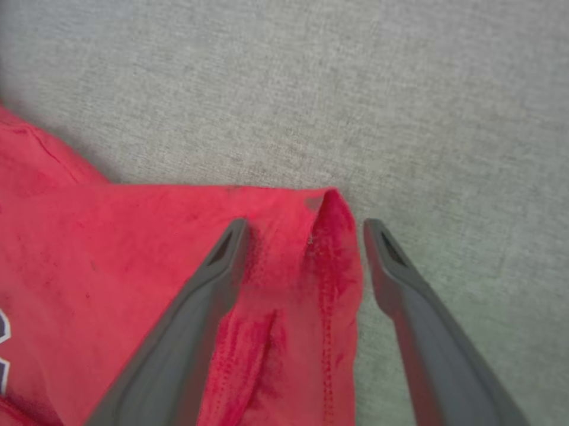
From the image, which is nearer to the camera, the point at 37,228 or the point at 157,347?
the point at 157,347

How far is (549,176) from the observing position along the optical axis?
10.6 cm

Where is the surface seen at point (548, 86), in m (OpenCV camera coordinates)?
(0.108, -0.052, 0.108)

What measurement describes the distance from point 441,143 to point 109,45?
0.166 metres

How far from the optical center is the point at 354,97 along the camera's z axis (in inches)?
4.81

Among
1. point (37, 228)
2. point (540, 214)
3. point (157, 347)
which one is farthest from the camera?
point (37, 228)

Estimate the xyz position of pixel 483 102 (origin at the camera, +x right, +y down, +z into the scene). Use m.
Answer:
(0.082, -0.046, 0.112)

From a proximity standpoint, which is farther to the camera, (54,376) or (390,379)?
(54,376)

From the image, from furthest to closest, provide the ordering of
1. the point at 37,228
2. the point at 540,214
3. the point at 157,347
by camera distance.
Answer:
the point at 37,228, the point at 540,214, the point at 157,347

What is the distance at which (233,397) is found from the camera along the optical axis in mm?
119

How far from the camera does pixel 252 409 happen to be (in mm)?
121

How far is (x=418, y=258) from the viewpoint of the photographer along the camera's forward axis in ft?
0.375

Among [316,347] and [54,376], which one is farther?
[54,376]

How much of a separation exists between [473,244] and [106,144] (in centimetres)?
17.1

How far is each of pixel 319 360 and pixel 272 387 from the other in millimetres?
23

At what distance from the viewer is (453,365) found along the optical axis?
2.30 inches

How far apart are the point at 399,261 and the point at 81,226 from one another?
0.410 feet

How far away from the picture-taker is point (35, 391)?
15.4 centimetres

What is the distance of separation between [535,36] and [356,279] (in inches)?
4.98

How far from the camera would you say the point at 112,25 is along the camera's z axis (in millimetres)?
149

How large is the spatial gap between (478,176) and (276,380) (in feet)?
0.378

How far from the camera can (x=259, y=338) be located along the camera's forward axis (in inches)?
4.56

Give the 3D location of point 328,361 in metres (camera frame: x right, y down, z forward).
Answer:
(0.018, 0.059, 0.115)
